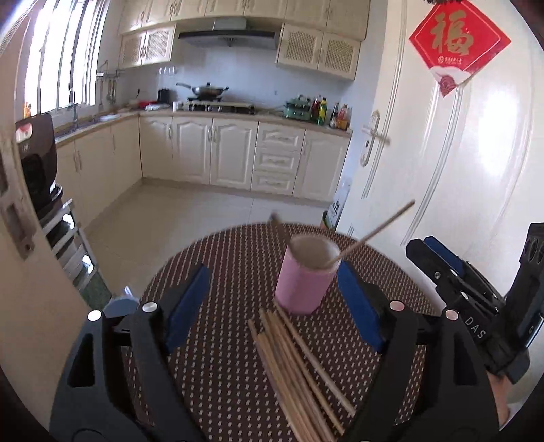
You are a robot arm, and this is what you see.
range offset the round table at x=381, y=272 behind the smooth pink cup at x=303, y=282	0.14 m
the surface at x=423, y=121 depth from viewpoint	0.48 m
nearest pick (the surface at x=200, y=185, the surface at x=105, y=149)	the surface at x=105, y=149
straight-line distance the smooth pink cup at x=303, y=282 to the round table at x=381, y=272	0.25 m
